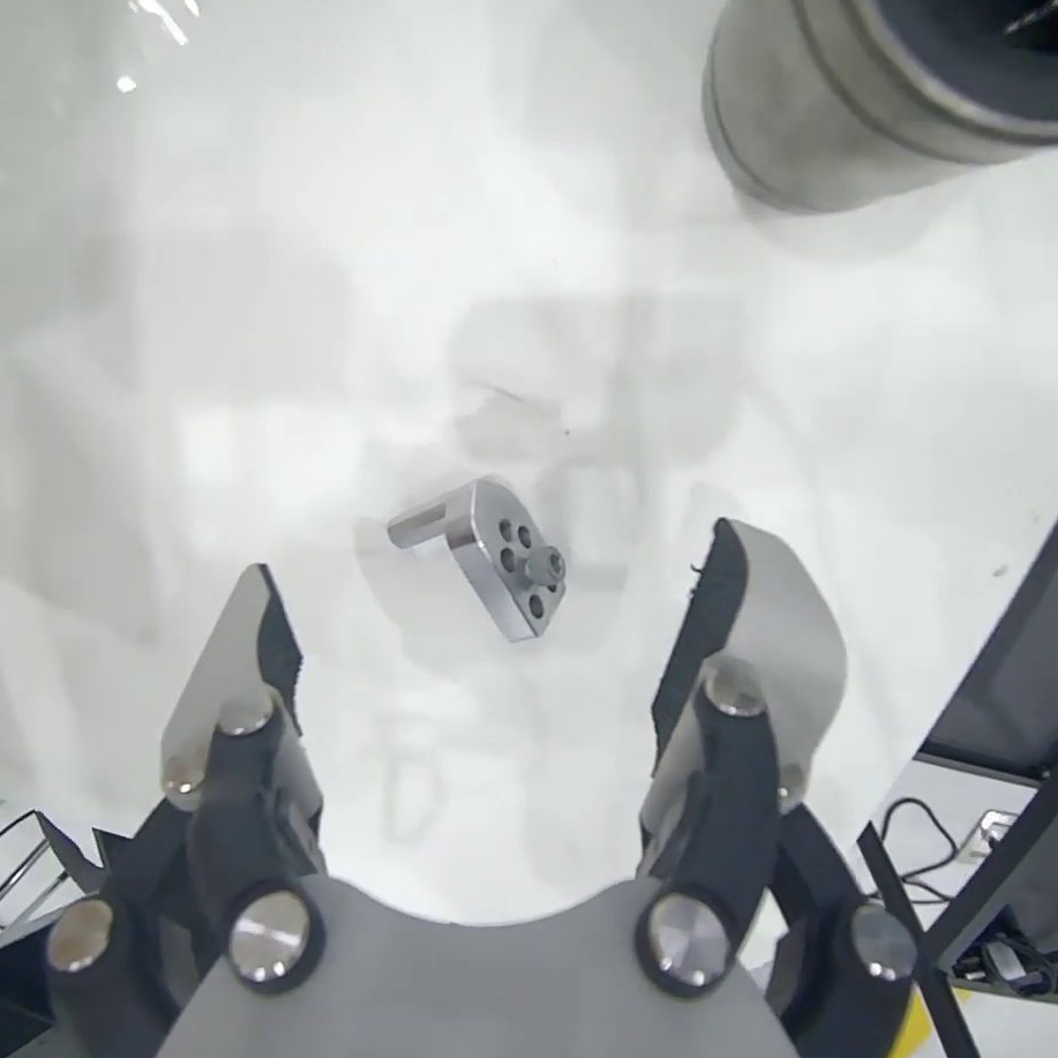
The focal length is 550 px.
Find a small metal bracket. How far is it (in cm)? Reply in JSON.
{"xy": [496, 558], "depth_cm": 13.5}
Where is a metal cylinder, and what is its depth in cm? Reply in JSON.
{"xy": [942, 77], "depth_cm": 5.2}
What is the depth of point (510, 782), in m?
0.202
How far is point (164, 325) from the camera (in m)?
0.151
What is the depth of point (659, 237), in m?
0.121
